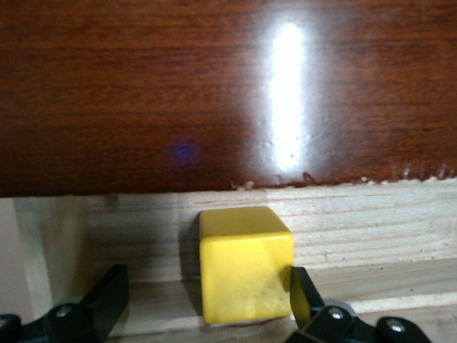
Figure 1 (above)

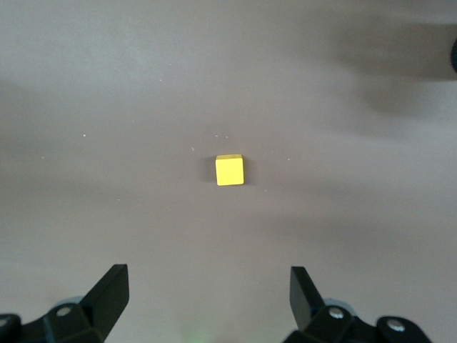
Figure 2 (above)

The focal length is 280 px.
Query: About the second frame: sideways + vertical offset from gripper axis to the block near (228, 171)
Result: right 0.011 meters, up 0.022 meters
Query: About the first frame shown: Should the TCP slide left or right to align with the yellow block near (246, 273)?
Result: right
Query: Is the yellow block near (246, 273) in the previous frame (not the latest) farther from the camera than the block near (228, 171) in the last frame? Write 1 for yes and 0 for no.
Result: 0
